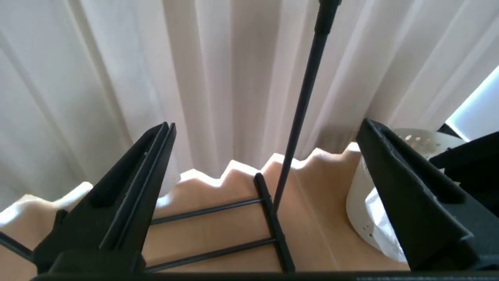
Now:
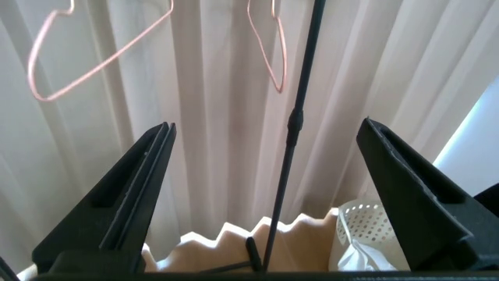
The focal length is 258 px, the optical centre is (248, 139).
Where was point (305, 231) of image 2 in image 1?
[320, 166]
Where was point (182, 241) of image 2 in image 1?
[183, 179]
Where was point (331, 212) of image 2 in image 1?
[351, 147]
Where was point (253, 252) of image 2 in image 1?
[262, 189]
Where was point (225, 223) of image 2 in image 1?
[231, 161]
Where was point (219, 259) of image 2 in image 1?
[224, 195]
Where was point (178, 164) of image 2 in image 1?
[168, 84]
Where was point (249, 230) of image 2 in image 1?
[259, 168]
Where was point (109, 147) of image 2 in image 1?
[72, 57]
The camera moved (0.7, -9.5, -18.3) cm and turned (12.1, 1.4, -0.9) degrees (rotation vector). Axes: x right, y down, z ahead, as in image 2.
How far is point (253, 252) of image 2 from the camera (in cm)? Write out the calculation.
In image 1: (262, 189)
Lens distortion: small
Corrected for the turn = (262, 189) rotated by (-12.1, -1.4, 0.9) degrees = (255, 249)
Disparity in y = 249 - 252 = -3 px, too small to triangulate
Depth ≈ 116.7 cm
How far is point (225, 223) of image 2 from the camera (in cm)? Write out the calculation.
In image 1: (231, 161)
Lens distortion: small
Corrected for the turn = (231, 161) rotated by (-12.1, -1.4, 0.9) degrees = (223, 218)
Disparity in y = 218 - 223 = -5 px, too small to triangulate
Depth ≈ 124.8 cm
